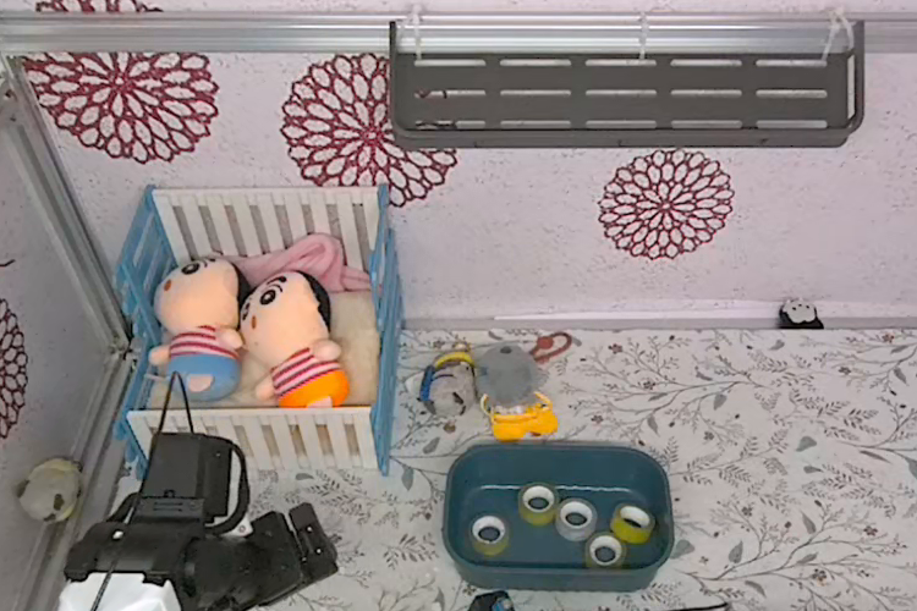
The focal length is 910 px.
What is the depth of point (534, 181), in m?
1.123
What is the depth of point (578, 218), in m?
1.165
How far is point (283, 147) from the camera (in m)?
1.079
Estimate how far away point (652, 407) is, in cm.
116.1
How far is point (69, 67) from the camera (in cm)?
99.0
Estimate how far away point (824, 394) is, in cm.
116.8
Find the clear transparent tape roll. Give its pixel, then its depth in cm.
(577, 518), 103.5 cm
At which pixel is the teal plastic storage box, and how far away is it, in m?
(516, 517), 1.043 m
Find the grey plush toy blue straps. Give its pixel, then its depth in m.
(449, 383), 1.117 m
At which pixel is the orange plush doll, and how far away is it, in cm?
(286, 318), 104.7 cm
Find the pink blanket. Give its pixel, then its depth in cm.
(323, 256), 112.4 cm
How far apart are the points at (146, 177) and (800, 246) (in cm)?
83.1
